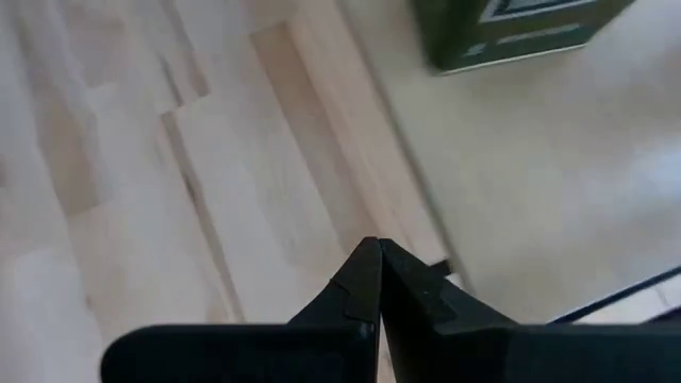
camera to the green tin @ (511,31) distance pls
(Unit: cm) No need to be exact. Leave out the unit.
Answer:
24
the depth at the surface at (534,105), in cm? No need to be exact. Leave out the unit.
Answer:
26
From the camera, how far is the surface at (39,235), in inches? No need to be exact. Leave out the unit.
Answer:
10
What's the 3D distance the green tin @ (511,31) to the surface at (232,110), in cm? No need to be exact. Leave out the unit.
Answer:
21
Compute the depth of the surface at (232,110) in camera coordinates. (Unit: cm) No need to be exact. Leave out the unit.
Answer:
26
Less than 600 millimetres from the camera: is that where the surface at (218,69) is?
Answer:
yep
